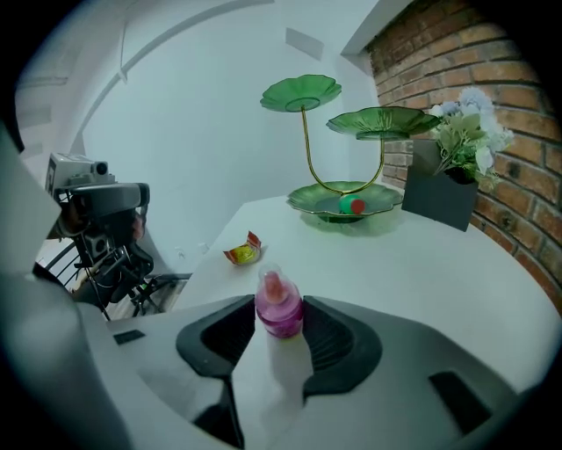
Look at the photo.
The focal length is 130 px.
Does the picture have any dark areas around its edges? Yes, the corners are dark, as with a wide-angle or fisheye lens.
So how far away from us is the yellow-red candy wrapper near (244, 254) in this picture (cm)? 19.1cm
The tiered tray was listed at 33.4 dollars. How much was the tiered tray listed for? 33.4 dollars
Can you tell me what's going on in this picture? A gripper is positioned around a little pink bottle at a white table that also holds a green tiered tray, a small wrapper and a pot of flowers.
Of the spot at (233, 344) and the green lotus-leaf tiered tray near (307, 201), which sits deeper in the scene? The green lotus-leaf tiered tray near (307, 201)
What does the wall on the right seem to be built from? It seems to be made of brick.
